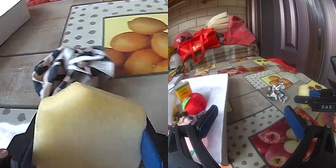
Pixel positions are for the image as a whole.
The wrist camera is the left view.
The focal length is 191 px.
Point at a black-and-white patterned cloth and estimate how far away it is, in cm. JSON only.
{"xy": [72, 65], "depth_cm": 16.0}
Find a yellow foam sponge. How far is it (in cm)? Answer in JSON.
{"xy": [89, 136], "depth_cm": 9.0}
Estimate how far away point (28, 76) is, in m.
0.209
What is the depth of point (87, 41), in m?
0.241
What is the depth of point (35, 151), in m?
0.084
